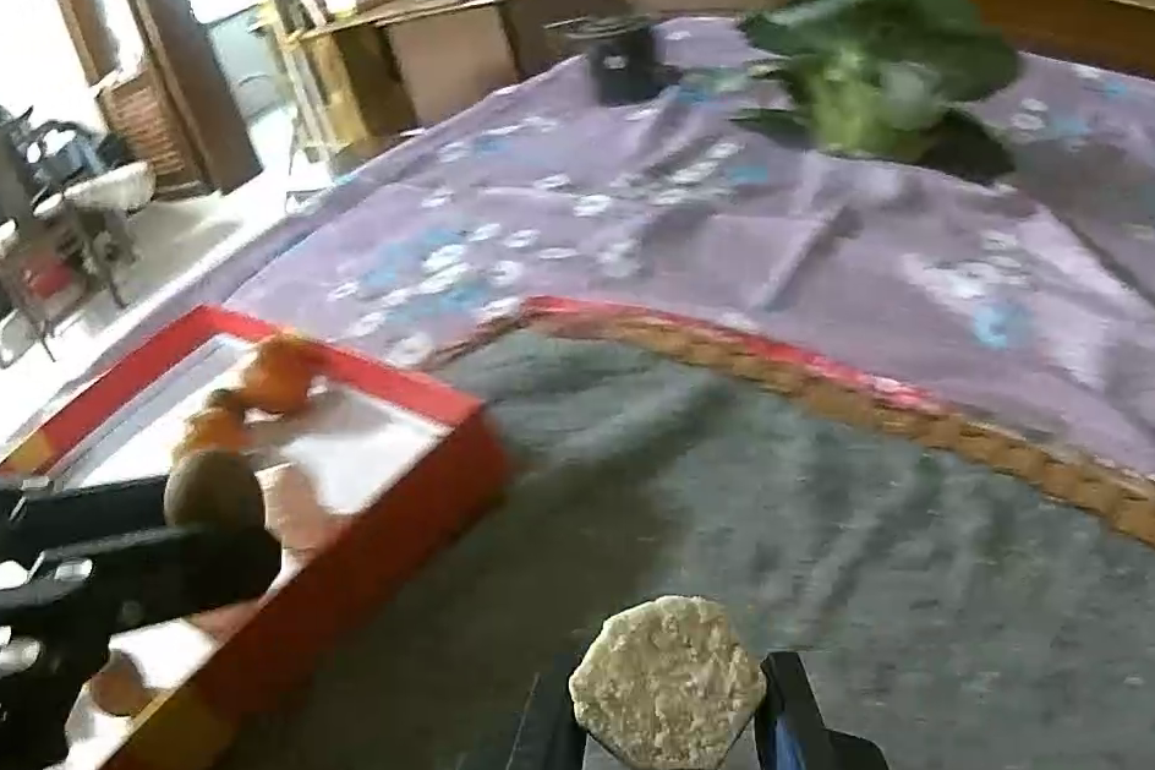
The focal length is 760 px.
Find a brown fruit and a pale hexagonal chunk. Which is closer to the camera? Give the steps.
Brown fruit: at (211, 484), depth ≈ 13.7 cm
Pale hexagonal chunk: at (666, 688), depth ≈ 10.2 cm
Comparison: 10.2 < 13.7
Closer to the camera: pale hexagonal chunk
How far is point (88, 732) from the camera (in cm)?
18.7
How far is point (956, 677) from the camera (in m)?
0.175
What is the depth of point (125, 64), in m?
2.993
